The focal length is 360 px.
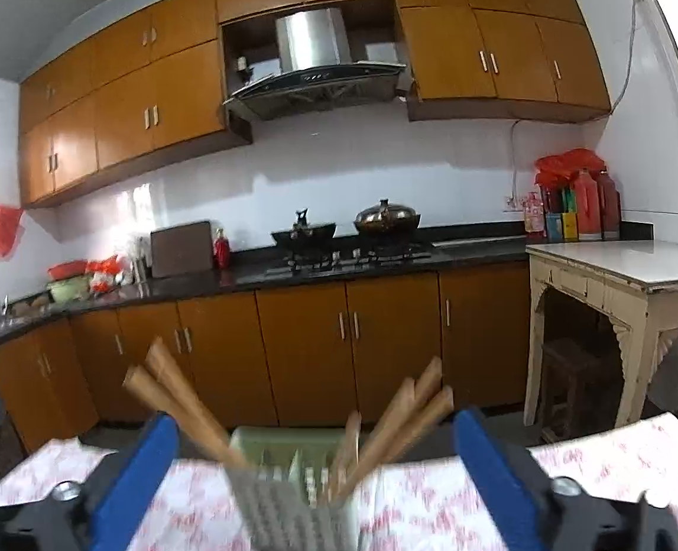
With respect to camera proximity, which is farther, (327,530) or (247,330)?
(247,330)

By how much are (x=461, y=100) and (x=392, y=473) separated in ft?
5.405

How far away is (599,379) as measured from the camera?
43.98 inches

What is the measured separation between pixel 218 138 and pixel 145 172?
0.682 m

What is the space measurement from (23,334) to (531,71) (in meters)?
2.825

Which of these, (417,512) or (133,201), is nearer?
(417,512)

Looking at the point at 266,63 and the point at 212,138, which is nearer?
the point at 212,138

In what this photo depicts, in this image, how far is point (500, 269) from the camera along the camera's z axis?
4.667 feet

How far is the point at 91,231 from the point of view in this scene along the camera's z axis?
214.5cm

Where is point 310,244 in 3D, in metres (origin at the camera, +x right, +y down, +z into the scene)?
(-0.129, -0.143, 1.674)

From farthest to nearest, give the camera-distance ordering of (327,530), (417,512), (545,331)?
(545,331)
(417,512)
(327,530)

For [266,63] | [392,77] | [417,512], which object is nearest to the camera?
[417,512]

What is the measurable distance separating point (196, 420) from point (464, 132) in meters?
2.040

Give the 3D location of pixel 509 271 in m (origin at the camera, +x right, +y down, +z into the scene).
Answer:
(0.716, -0.029, 1.421)

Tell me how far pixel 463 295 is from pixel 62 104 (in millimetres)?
2545

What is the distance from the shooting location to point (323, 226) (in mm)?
1666

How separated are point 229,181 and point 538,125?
1.882m

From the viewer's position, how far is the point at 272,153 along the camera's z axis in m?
1.986

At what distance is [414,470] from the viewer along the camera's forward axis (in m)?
0.458

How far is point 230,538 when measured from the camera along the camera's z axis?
34.7 cm

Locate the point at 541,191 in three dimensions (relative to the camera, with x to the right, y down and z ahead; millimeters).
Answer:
(1153, -503, 1821)

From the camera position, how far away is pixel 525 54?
4.680 ft

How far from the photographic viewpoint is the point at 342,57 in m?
1.581
